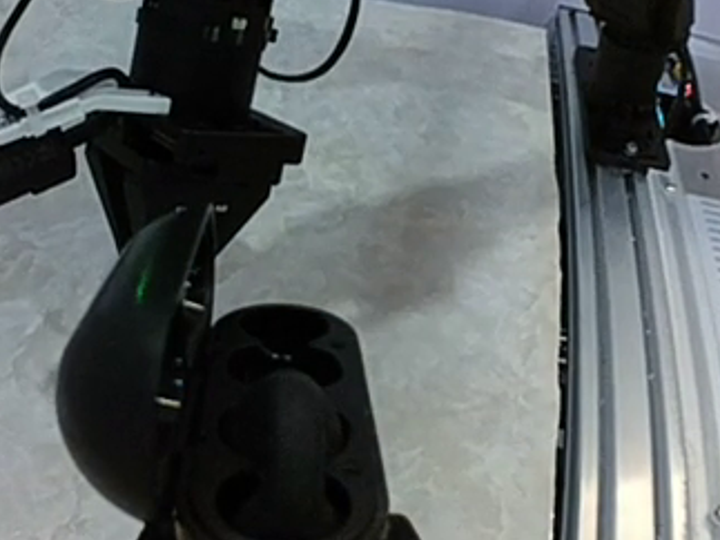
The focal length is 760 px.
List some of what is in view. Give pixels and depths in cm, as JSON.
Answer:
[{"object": "lid", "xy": [121, 382], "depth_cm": 7.6}]

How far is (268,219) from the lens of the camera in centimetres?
47.6

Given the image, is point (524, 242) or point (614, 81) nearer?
point (524, 242)

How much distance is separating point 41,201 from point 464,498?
1.051ft

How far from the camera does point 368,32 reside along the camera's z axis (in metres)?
0.693

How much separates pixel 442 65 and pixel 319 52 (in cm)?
11.1

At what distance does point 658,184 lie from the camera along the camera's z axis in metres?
0.546

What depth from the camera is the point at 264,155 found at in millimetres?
309

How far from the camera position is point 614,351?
1.378ft

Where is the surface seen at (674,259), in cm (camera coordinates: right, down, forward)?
(21.1, -0.2, 48.3)

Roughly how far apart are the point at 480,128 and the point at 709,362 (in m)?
0.261

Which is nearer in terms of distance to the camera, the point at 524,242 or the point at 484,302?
the point at 484,302

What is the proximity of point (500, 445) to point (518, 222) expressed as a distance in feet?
0.598

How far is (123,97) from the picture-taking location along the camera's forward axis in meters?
0.283

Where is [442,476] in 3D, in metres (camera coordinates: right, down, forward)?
(0.040, 0.098, 0.350)

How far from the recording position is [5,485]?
12.34 inches

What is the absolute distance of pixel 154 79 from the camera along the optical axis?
0.298m

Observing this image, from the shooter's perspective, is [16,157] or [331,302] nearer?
[16,157]
